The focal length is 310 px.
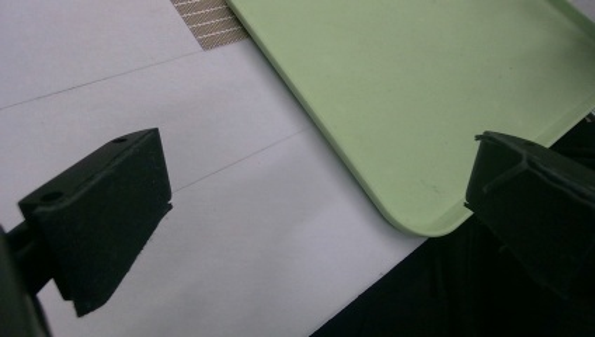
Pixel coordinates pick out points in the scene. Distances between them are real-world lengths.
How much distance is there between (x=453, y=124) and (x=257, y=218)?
7.01 inches

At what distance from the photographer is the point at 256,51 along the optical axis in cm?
23.9

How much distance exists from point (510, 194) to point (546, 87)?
309 mm

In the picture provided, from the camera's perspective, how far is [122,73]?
0.661ft

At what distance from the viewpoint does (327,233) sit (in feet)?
0.615

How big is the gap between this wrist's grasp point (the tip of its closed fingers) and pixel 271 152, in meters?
0.098

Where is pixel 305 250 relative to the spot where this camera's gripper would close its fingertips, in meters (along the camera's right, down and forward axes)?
(0.000, 0.053, 0.072)

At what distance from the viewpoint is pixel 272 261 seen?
6.79 inches

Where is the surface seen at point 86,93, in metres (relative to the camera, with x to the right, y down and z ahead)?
(-0.133, -0.047, 0.190)

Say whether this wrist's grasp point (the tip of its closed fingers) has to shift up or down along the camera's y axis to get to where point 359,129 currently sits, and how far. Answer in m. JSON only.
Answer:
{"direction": "up", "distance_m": 0.024}

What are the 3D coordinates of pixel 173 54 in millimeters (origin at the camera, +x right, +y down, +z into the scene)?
(-89, -83, 218)

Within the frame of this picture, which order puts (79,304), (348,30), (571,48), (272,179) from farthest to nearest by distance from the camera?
1. (571,48)
2. (348,30)
3. (272,179)
4. (79,304)

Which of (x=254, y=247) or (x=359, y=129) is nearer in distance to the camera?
(x=254, y=247)

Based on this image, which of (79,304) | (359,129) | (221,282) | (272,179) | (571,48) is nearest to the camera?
(79,304)

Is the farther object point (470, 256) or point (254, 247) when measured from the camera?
point (470, 256)

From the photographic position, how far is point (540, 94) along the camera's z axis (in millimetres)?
290

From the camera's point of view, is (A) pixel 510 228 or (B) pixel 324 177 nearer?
(A) pixel 510 228

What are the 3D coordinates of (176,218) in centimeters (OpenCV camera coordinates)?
(-6.8, 2.8, 17.0)

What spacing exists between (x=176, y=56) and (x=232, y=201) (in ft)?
0.383

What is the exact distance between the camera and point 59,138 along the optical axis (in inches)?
6.84

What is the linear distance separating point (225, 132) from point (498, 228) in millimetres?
163

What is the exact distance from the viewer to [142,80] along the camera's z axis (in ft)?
0.665

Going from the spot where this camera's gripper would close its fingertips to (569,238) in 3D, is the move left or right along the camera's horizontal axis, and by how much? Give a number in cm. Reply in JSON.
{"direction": "right", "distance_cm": 4.9}

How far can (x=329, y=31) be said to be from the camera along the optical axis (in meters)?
0.261

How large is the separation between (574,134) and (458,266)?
185 millimetres

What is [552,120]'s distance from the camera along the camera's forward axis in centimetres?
27.8

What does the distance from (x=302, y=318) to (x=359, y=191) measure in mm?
87
